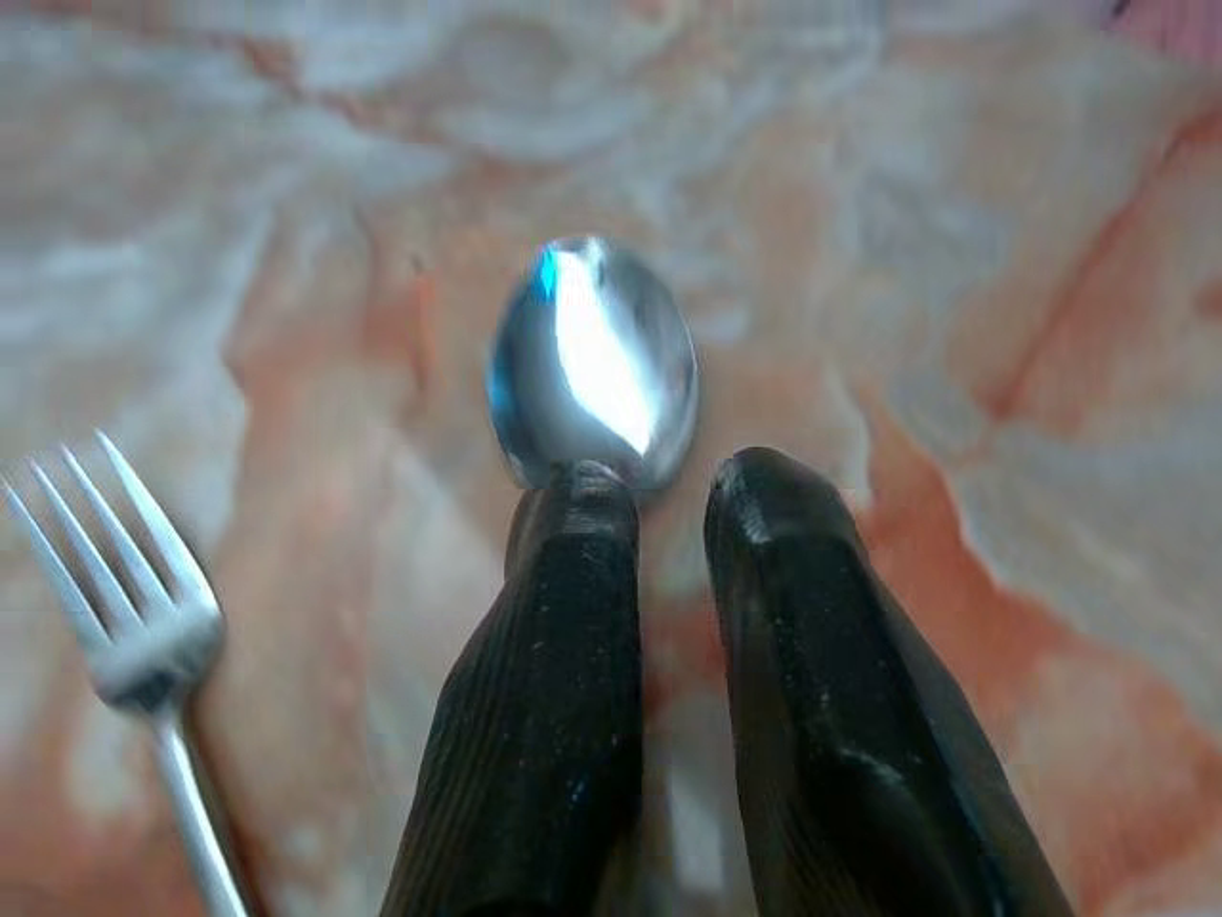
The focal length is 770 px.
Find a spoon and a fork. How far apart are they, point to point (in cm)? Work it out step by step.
Spoon: pixel (594, 360), depth ≈ 14.9 cm
Fork: pixel (134, 610), depth ≈ 14.3 cm
Offset across the image ≈ 9.9 cm
Depth offset = 14.9 − 14.3 = 0.6 cm
Total distance = √(offset across the image² + depth offset²) = √(9.9² + 0.6²) = 9.9 cm
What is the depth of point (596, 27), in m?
0.259
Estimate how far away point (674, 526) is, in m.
0.142
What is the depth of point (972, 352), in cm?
16.2
